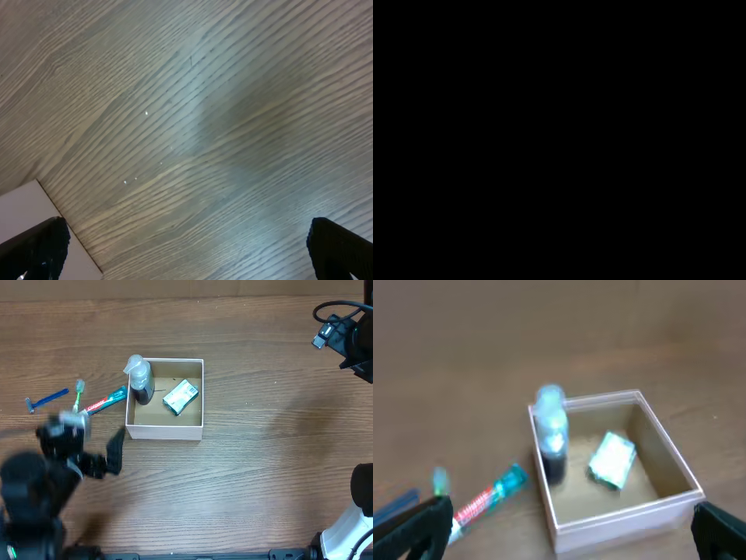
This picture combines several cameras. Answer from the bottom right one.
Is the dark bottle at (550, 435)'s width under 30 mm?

No.

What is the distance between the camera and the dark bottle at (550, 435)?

336 mm.

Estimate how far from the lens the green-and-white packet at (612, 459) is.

415 mm.

